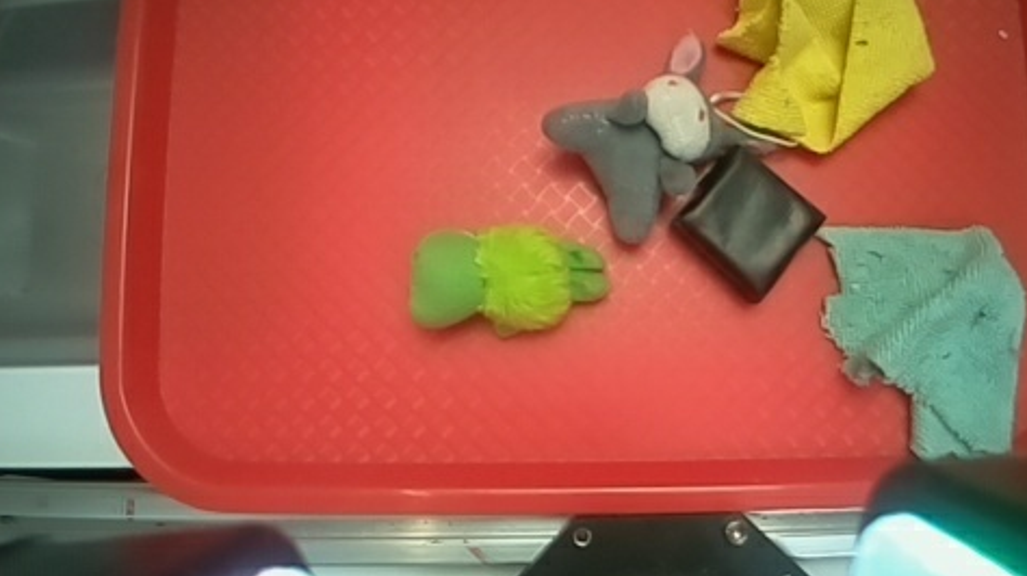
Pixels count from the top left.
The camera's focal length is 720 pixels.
If the small black block at [748, 221] stays put and the green plush toy is nudged so they touch, which way is the green plush toy nudged, right or left, as the camera sees it?
Answer:
Right
If the photo were rotated 180 degrees, which side of the green plush toy would the small black block at [748, 221] be on, right or left?
Answer:
Left
